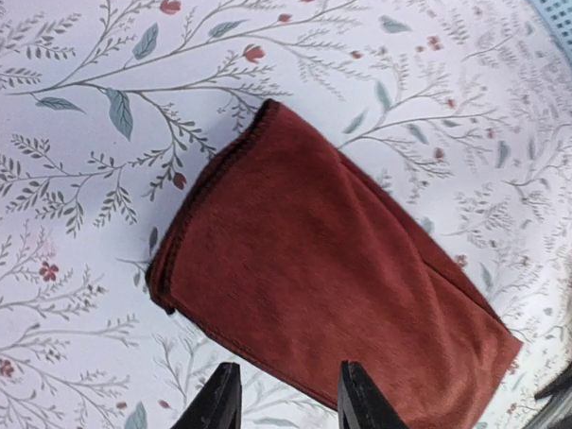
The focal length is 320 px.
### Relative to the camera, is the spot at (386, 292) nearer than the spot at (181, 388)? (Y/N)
N

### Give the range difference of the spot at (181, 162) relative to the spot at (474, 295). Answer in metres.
-0.050 m

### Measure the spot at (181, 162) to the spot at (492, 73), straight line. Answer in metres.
0.312 m

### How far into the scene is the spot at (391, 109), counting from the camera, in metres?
0.231 m

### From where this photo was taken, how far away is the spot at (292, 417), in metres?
0.205 m

